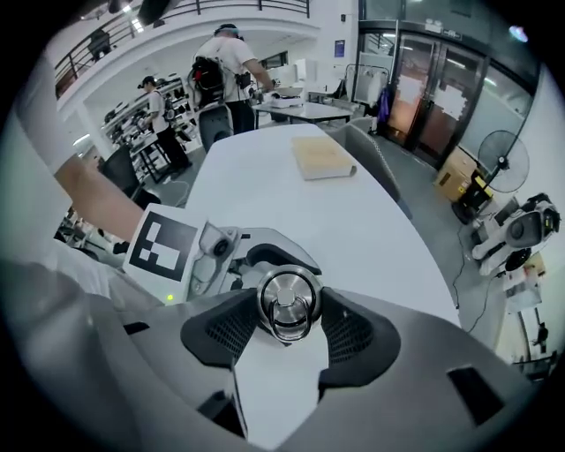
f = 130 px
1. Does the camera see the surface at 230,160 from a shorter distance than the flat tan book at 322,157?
no
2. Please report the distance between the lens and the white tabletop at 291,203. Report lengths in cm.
32.5
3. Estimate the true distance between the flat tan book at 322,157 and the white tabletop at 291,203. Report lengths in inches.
6.8
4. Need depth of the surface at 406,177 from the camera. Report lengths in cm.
169.0
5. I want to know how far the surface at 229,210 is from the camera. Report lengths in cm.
32.8
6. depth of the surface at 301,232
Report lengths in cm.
27.8
